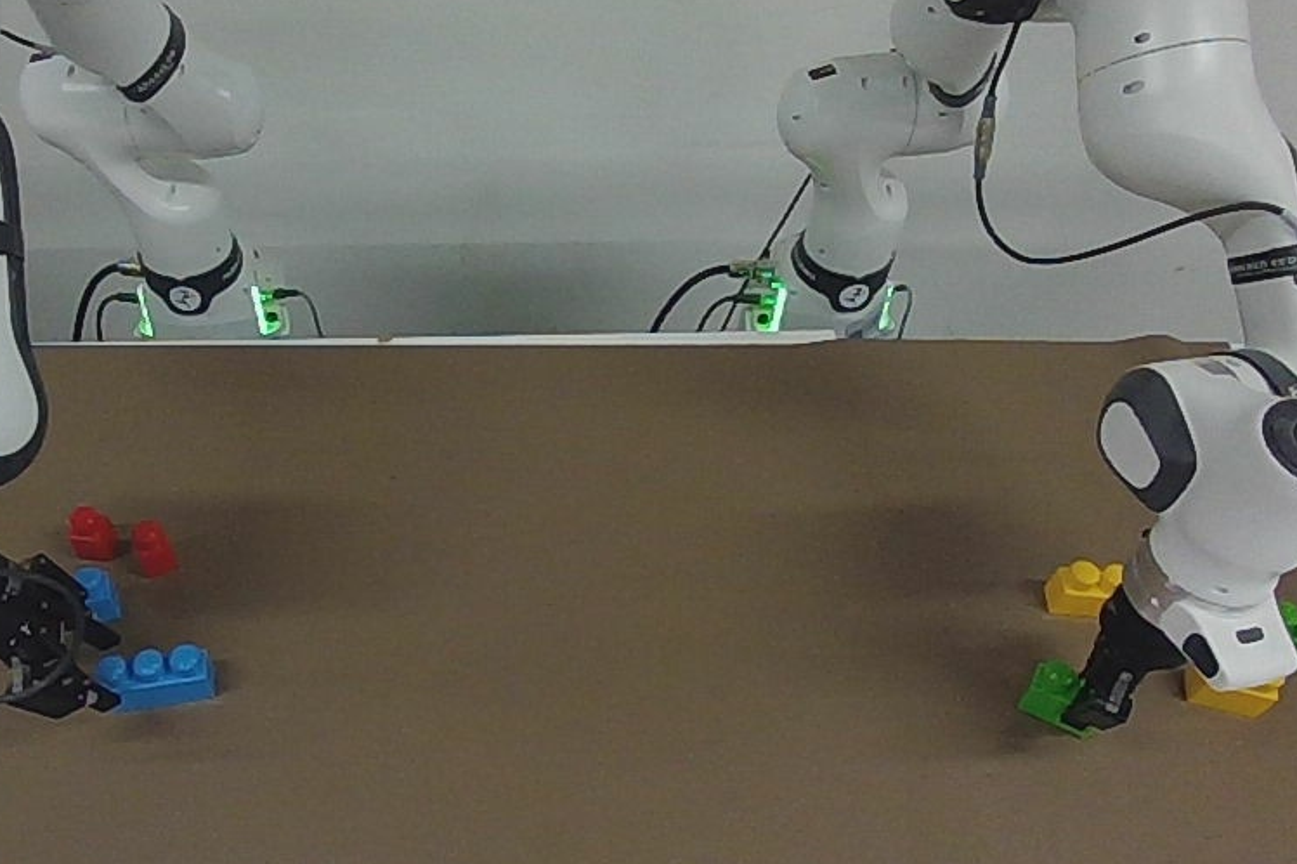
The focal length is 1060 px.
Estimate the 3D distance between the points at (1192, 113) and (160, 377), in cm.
99.9
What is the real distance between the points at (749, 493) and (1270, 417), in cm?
49.6
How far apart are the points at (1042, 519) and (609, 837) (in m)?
0.576
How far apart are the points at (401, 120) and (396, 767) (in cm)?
116.1
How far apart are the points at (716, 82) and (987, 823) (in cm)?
122.9
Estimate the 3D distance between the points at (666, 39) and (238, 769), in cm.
126.5
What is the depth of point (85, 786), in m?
0.920
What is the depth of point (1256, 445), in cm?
69.1
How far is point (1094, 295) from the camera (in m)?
2.060
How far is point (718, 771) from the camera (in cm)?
94.1
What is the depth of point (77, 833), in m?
0.896
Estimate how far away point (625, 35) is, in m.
1.607
